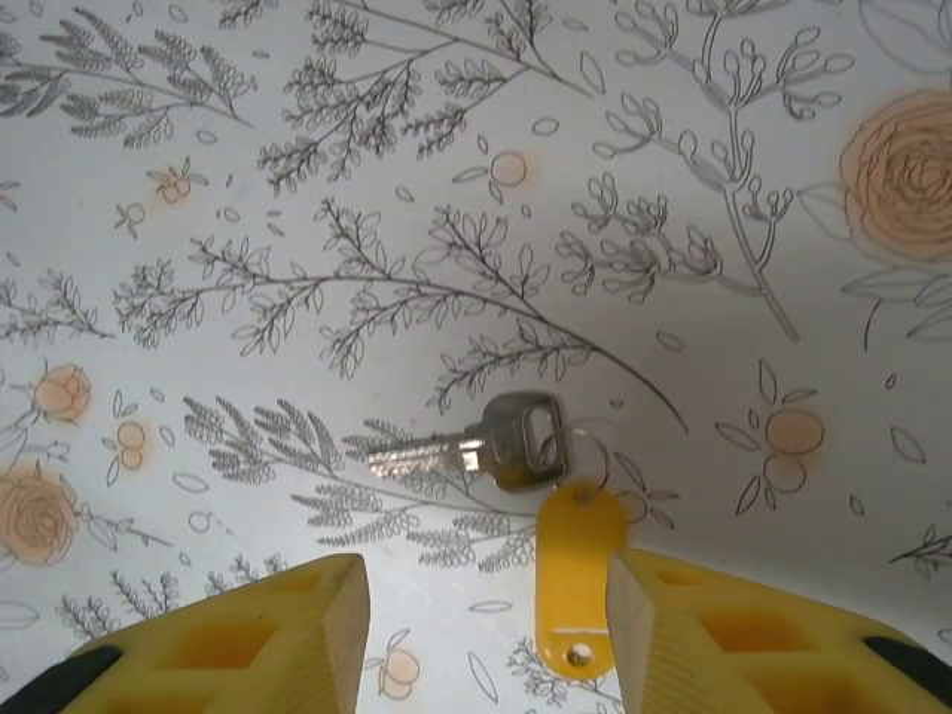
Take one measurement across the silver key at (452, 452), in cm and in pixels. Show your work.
True span ~ 5.2 cm
Edge pixels: (368, 466), (564, 434)
Span in the image = sqrt((564 - 368)**2 + (466 - 434)**2) = 199 px
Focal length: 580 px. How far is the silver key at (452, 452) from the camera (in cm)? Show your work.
Distance = focal length * true span / span in the image = 580 * 5.2 / 199 = 15.2 cm
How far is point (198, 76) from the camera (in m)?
0.16
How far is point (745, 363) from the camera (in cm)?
13.8
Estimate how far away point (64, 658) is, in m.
0.17
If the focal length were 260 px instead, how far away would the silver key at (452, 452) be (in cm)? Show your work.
Distance = focal length * true span / span in the image = 260 * 5.2 / 199 = 6.8 cm
